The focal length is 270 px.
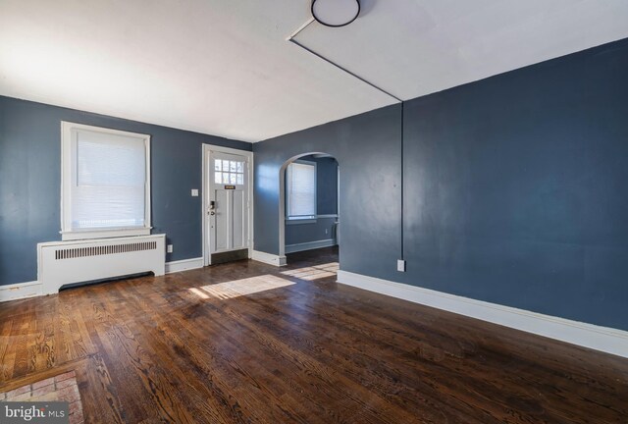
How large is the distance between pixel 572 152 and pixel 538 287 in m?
1.21

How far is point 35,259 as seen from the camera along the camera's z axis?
11.4 feet

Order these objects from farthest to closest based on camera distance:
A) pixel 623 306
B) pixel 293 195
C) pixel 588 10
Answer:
pixel 293 195 > pixel 623 306 > pixel 588 10

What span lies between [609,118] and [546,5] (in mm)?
1119

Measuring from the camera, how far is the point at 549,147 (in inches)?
94.5

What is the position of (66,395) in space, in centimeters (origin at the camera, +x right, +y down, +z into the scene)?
(-150, 111, 164)

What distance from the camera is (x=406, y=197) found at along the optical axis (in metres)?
3.34

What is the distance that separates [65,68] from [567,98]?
4.55 meters

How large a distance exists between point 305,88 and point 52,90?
9.56 ft

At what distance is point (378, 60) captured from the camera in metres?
2.40

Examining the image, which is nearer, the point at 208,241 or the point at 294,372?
the point at 294,372

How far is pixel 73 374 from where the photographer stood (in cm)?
185

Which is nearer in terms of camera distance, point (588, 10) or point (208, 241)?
point (588, 10)

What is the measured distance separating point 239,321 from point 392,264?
196cm

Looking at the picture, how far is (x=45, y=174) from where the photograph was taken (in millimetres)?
3545

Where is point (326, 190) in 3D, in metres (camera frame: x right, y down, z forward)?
(0.35, -0.60, 7.65)

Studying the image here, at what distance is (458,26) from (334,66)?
3.39ft

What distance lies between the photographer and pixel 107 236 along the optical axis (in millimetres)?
4020

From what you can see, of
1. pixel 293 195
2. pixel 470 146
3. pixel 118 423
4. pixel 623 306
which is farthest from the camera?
pixel 293 195

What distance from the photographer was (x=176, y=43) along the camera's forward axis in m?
2.16

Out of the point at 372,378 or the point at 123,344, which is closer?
the point at 372,378

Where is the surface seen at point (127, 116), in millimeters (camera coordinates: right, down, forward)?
(-2780, -1423, 4035)

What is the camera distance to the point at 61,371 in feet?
6.17
